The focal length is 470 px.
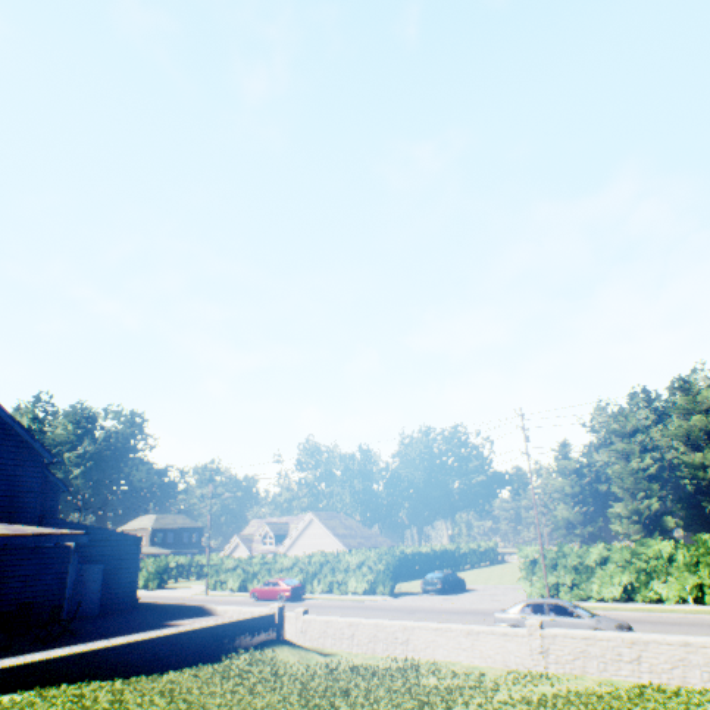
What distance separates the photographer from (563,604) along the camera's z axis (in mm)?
16637

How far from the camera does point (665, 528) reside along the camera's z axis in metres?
69.4

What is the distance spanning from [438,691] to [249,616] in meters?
7.91

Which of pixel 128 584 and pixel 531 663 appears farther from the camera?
pixel 128 584

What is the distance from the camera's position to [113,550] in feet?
73.8

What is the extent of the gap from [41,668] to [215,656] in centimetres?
526

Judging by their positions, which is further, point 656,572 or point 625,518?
point 625,518

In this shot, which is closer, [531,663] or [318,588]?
[531,663]

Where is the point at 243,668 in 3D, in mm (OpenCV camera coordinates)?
(-3263, 9292, 12936)

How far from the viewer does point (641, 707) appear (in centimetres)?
916

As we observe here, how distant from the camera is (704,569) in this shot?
23791 millimetres

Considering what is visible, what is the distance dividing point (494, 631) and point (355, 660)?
202 inches

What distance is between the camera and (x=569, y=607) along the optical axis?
1646 cm

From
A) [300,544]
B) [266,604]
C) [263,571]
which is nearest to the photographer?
[266,604]

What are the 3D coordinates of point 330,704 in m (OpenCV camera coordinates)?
(-0.51, 7.37, 9.08)

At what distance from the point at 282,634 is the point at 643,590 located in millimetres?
20932

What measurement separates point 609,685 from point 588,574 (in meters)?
17.5

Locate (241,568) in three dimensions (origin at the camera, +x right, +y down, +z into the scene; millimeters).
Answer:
(-11043, 21321, 44287)

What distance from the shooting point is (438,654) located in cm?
1543

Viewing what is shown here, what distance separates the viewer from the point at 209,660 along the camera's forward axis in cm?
1435

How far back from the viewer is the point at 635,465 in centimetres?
7373

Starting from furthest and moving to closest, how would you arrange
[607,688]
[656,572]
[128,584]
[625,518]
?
[625,518] > [656,572] > [128,584] > [607,688]

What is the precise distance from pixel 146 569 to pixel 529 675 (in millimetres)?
53825
